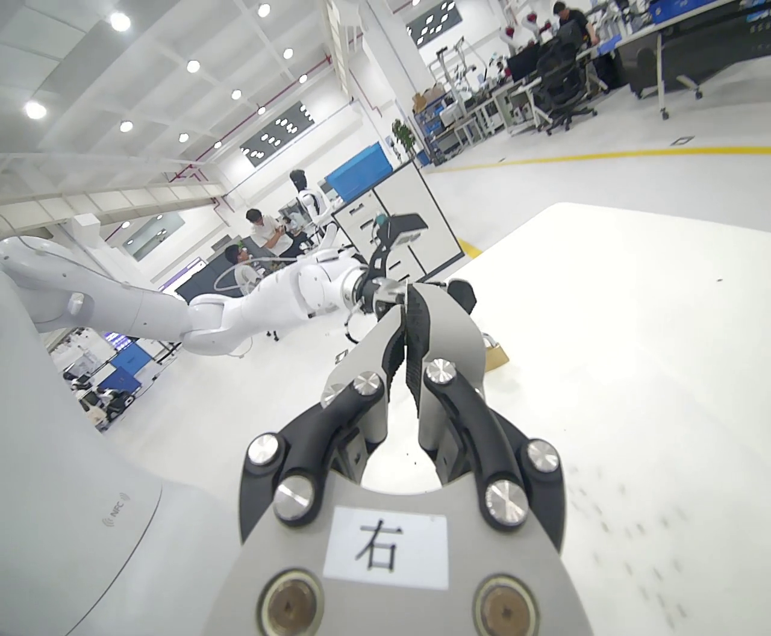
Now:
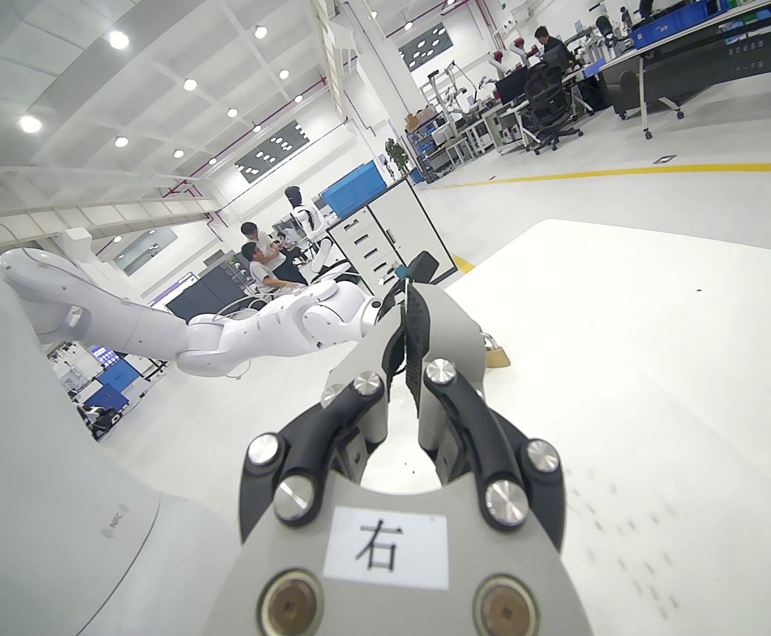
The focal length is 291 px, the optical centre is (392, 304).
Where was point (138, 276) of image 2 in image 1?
[148, 261]
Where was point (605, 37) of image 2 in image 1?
[621, 12]
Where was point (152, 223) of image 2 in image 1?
[160, 208]
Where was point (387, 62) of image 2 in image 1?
[394, 39]
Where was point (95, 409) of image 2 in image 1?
[109, 392]
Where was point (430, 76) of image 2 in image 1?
[438, 53]
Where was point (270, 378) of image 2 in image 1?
[278, 363]
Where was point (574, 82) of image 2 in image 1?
[589, 59]
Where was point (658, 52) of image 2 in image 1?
[677, 28]
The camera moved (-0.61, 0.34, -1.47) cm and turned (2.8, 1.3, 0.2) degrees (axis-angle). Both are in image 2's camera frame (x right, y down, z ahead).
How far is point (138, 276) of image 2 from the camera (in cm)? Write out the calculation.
In image 1: (148, 261)
Lens distortion: too large to triangulate
Depth ≈ 546.5 cm
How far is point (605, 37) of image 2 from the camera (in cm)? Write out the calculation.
In image 1: (621, 12)
Lens distortion: too large to triangulate
Depth ≈ 299.0 cm
